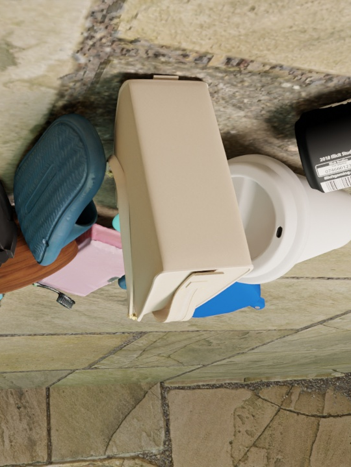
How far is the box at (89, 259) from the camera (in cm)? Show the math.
Edges: (119, 232), (64, 292)
Actual size parallel to the image plane ≈ 11.6 cm
Apparent size = √((119 - 64)² + (292 - 232)²) = 81 px
Focal length ≈ 600 px
Depth = focal length × actual size / apparent size = 600 × 11.6 / 81 = 85.9 cm
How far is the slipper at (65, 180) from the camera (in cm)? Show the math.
Edges: (56, 119), (56, 259)
Actual size parallel to the image plane ≈ 14.2 cm
Apparent size = 259 - 119 = 140 px
Depth = focal length × actual size / apparent size = 600 × 14.2 / 140 = 60.9 cm
